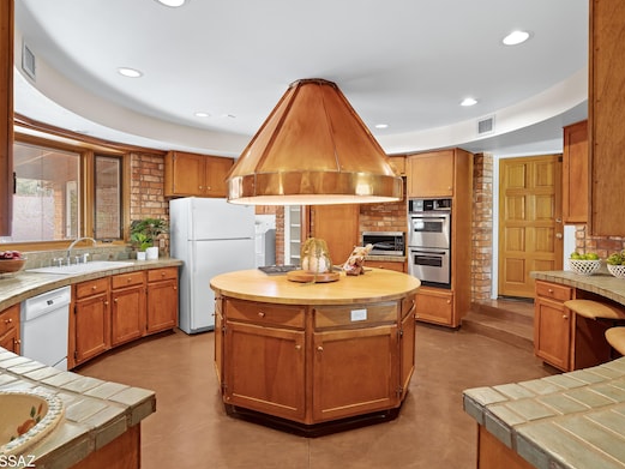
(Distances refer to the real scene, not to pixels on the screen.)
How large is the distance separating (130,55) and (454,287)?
13.1 ft

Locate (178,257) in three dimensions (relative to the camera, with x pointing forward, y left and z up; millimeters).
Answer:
(4608, 1671, -281)

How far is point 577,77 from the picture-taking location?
2.85 meters

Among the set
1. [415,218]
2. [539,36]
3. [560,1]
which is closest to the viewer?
[560,1]

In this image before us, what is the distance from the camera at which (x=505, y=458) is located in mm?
912

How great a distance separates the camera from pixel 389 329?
2342 millimetres

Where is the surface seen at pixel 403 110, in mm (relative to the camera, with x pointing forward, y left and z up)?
(3802, -946, 1283)

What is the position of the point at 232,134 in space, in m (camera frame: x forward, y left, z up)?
(4.86, 1.06, 1.32)

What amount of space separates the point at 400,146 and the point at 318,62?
2.52 metres

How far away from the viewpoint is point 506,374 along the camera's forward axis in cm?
323

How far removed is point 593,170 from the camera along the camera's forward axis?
3.03 feet

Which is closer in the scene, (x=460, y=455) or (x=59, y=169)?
(x=460, y=455)

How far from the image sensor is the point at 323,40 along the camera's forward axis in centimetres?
231

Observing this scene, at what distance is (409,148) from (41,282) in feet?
13.5

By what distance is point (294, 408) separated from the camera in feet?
7.42

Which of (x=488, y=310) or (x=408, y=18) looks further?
(x=488, y=310)

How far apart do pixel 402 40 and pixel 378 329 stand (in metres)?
1.83

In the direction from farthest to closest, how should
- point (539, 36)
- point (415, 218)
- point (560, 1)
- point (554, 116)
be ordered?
point (415, 218)
point (554, 116)
point (539, 36)
point (560, 1)

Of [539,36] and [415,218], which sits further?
[415,218]

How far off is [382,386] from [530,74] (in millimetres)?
2616

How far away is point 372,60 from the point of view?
260 centimetres

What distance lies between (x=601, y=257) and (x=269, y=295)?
3163mm

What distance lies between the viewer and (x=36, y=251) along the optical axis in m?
3.67
